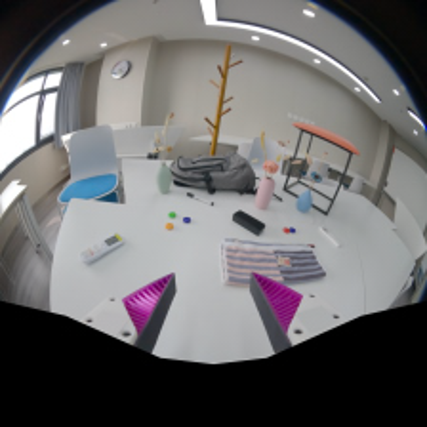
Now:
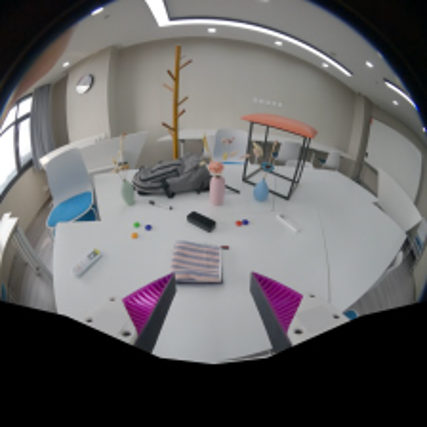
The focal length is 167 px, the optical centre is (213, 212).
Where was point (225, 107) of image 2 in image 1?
[261, 118]
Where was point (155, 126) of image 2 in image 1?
[189, 124]
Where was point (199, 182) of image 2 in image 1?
[244, 182]
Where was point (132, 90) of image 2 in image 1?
[169, 85]
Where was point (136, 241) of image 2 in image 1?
[170, 232]
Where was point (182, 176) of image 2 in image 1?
[227, 172]
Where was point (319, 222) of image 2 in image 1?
[354, 240]
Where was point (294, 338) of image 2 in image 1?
on the gripper
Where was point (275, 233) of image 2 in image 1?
[320, 245]
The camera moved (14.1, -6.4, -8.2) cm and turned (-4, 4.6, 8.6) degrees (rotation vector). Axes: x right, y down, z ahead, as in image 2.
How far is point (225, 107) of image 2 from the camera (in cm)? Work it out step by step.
Match in image 1: (261, 118)
Lens distortion: too large to triangulate
Estimated depth: about 240.8 cm
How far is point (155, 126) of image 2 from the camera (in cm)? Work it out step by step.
Match in image 1: (189, 124)
Lens distortion: too large to triangulate
Estimated depth: about 244.9 cm
